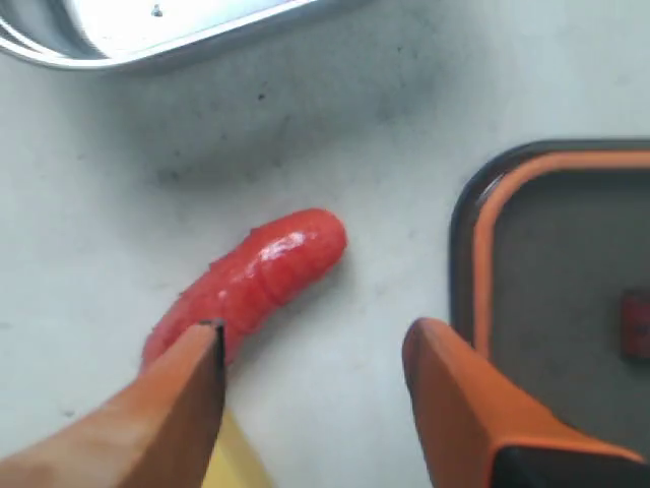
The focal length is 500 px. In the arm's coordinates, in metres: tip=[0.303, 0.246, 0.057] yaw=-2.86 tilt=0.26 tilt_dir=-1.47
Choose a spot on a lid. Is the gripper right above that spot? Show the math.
Lid: pixel (569, 276)
Where the gripper would land: (310, 287)
Gap right in the image ~ 0.104 m
Gap up in the image ~ 0.004 m
Image right, in the arm's axes = (cos(yaw), sin(yaw)) = (cos(-2.86), sin(-2.86)) = (-0.961, -0.278)
Image up, in the arm's axes = (-sin(yaw), cos(yaw)) = (0.278, -0.961)
Move = gap right * image right + gap up * image up = 0.104 * (-0.961, -0.278) + 0.004 * (0.278, -0.961) = (-0.099, -0.033) m
New position = tip + move = (0.303, 0.246) + (-0.099, -0.033) = (0.204, 0.213) m
Length of the move = sqrt((-0.099)**2 + (-0.033)**2) = 0.104 m
Lined up (within 0.02 m)? 0.104 >= 0.02, so no
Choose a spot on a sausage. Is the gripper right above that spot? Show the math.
Sausage: pixel (256, 278)
Where the gripper would land: (310, 287)
Gap right in the image ~ -0.019 m
Gap up in the image ~ 0.009 m
Image right, in the arm's axes = (cos(yaw), sin(yaw)) = (cos(-2.86), sin(-2.86)) = (-0.961, -0.278)
Image up, in the arm's axes = (-sin(yaw), cos(yaw)) = (0.278, -0.961)
Move = gap right * image right + gap up * image up = -0.019 * (-0.961, -0.278) + 0.009 * (0.278, -0.961) = (0.021, -0.003) m
New position = tip + move = (0.303, 0.246) + (0.021, -0.003) = (0.324, 0.243) m
Length of the move = sqrt(0.021**2 + (-0.003)**2) = 0.021 m
Lined up (within 0.02 m)? 0.021 >= 0.02, so no
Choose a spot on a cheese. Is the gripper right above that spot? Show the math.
Cheese: pixel (239, 461)
Where the gripper would land: (310, 287)
Gap right in the image ~ -0.025 m
Gap up in the image ~ -0.056 m
Image right, in the arm's axes = (cos(yaw), sin(yaw)) = (cos(-2.86), sin(-2.86)) = (-0.961, -0.278)
Image up, in the arm's axes = (-sin(yaw), cos(yaw)) = (0.278, -0.961)
Move = gap right * image right + gap up * image up = -0.025 * (-0.961, -0.278) + (-0.056) * (0.278, -0.961) = (0.008, 0.061) m
New position = tip + move = (0.303, 0.246) + (0.008, 0.061) = (0.311, 0.307) m
Length of the move = sqrt(0.008**2 + 0.061**2) = 0.062 m
Lined up (within 0.02 m)? 0.062 >= 0.02, so no
